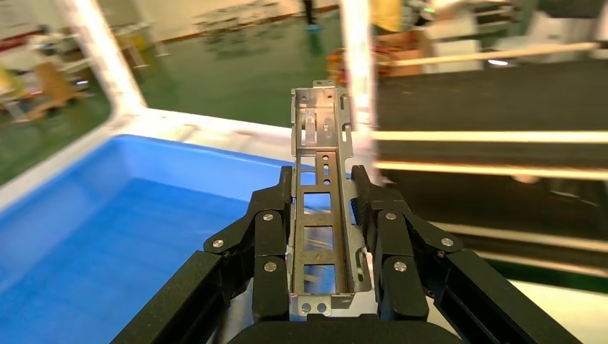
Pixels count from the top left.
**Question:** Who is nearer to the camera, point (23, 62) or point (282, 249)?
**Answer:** point (282, 249)

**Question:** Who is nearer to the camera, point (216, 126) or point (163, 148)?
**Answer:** point (163, 148)

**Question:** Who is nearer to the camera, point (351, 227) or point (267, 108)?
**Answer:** point (351, 227)

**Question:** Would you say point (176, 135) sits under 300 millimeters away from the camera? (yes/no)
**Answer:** no

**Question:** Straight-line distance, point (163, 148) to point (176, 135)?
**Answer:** 123 millimeters

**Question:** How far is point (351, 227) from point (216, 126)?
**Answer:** 473 millimeters

